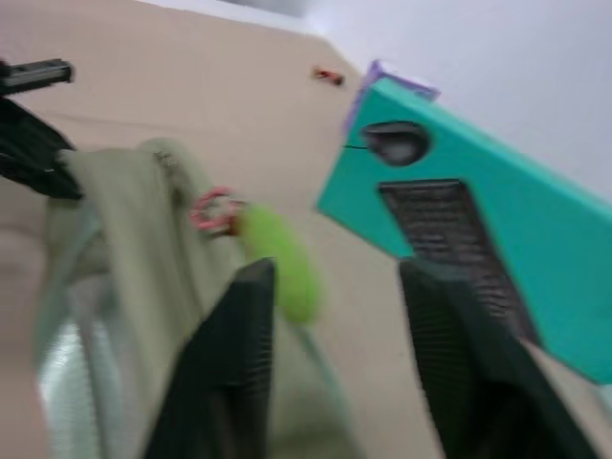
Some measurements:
camera to the point at (x=359, y=14) distance pls
Give it in mm. Number only. -> 829
What's the camera's distance to the point at (x=410, y=294) (mm)? Number only. -> 93
Estimate the real-world distance between the point at (x=491, y=326) and the point at (x=570, y=132). Give it in mm. Number only. -> 604
